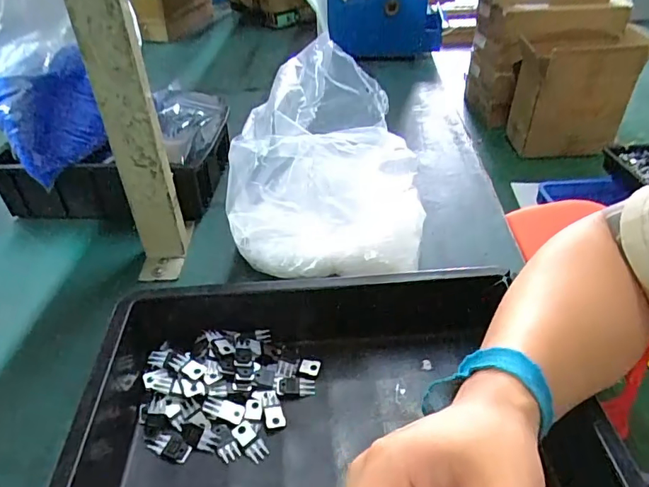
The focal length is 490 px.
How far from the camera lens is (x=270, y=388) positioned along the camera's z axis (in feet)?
1.426

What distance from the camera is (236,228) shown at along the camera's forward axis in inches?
19.56

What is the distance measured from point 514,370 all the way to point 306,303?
231 mm

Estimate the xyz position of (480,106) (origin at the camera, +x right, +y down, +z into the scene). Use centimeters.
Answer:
(84.0, -73.9, 266.1)

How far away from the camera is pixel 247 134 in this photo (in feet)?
1.455

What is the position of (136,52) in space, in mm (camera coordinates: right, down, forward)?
(-181, -184, 474)

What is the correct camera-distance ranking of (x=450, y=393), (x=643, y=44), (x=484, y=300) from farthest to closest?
(x=643, y=44) > (x=484, y=300) > (x=450, y=393)

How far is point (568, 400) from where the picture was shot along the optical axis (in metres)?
0.308

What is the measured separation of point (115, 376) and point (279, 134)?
0.257 meters

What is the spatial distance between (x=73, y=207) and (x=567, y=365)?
24.76 inches

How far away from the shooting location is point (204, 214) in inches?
26.91

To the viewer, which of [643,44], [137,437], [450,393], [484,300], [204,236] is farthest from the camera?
[643,44]

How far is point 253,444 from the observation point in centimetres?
39.8

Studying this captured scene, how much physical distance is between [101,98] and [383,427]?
41.3 cm

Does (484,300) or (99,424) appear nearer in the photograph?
(99,424)

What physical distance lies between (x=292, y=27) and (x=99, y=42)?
1.221m

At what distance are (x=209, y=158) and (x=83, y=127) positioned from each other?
0.157m

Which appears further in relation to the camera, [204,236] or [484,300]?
[204,236]

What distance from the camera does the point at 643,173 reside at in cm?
177.4

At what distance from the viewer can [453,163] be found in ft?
2.563

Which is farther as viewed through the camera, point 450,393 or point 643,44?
point 643,44

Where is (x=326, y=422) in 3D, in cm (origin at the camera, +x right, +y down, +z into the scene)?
(0.2, 15.0, 41.4)

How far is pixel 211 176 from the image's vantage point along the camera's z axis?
2.296ft
